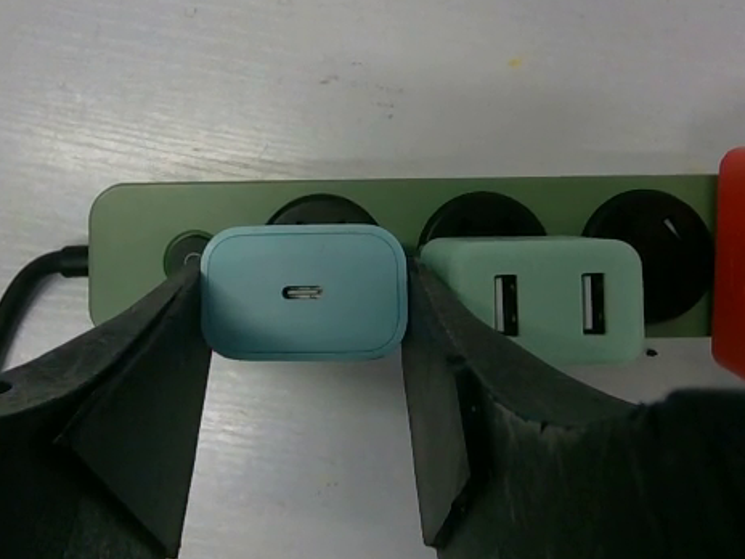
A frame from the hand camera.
Query: Based on this photo, does the green power strip appear left of the end effector? Yes or no?
Result: yes
Query: Considering the teal charger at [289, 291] and the plug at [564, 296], which is farther from the gripper's fingertip position?
Result: the plug
